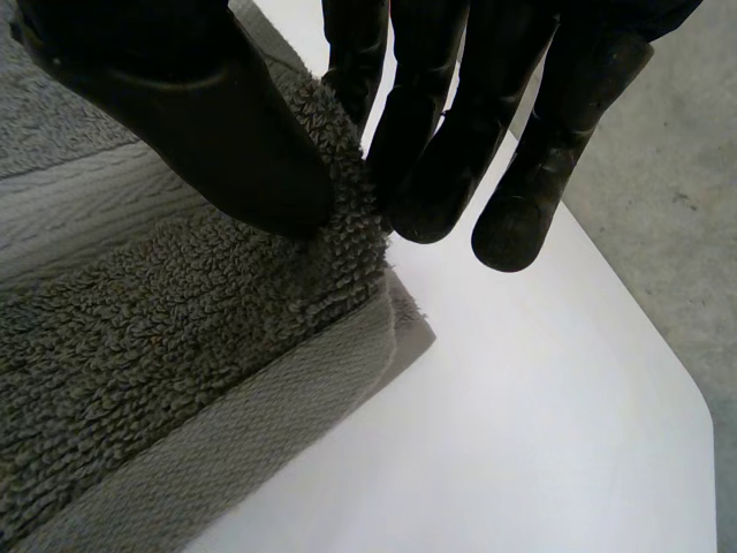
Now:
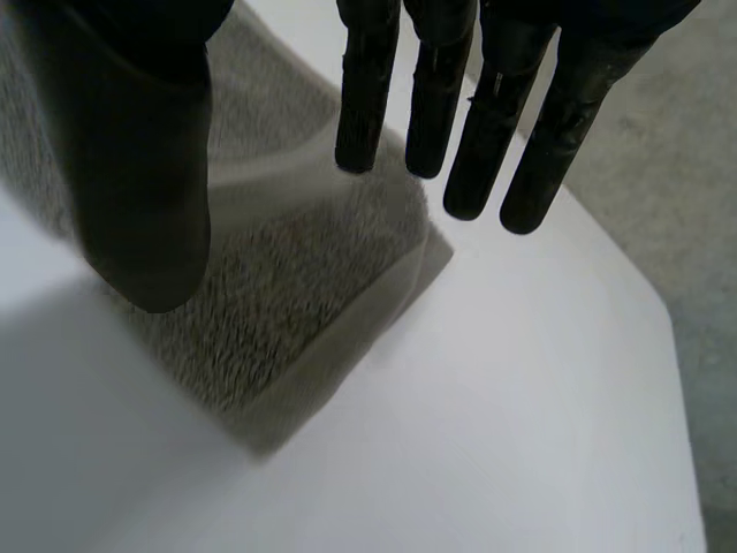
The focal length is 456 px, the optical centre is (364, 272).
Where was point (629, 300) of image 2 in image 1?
[676, 519]
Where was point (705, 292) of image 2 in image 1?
out of view
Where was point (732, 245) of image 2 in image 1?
out of view
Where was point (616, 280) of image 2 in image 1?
[664, 489]
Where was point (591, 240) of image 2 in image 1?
[642, 430]
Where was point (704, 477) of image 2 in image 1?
out of view
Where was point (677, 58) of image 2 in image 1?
out of view
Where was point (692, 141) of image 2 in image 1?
out of view
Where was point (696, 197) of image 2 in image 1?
out of view
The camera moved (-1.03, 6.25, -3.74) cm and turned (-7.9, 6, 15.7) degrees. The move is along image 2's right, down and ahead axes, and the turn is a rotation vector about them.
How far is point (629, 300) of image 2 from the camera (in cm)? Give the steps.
Match in image 1: (676, 519)
Lens distortion: small
With the camera's turn undone = (676, 519) rotated by (7.9, -6, -15.7) degrees = (638, 356)
Disparity in y = 356 - 300 = 56 px
Pixels from centre = 356 - 272 = 84 px
Depth = (focal length × move down - pixels from centre × move ahead) / disparity = (456 × 6.25 - 84 × (-3.74)) / 56 = (2850 - (-314.16)) / 56 = 3164.16 / 56 = 56.5 cm
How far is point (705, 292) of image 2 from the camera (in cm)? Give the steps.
Match in image 1: out of view, so can't triangulate
Estimated depth ≈ 61.8 cm
